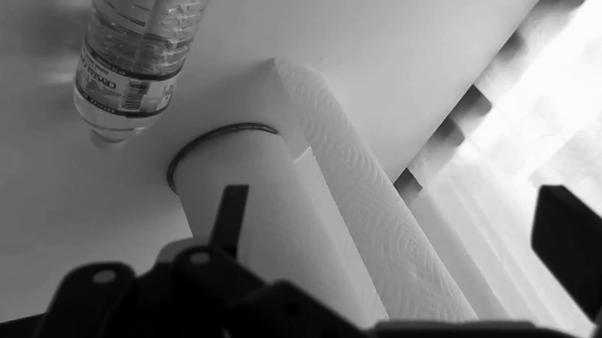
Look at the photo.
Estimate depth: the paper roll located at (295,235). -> Roughly 453 mm from the viewpoint.
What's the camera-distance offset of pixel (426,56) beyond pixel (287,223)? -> It's 95 mm farther away.
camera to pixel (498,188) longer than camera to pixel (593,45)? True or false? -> true
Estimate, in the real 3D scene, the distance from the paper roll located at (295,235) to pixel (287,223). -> About 13 mm, straight-line.
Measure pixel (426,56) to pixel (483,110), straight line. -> Somewhere around 141 mm.
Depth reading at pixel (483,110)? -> Its depth is about 650 mm.
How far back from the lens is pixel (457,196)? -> About 718 mm from the camera.
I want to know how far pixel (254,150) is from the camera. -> The camera is 503 mm from pixel (254,150).
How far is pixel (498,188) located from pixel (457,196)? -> Somewhere around 66 mm.
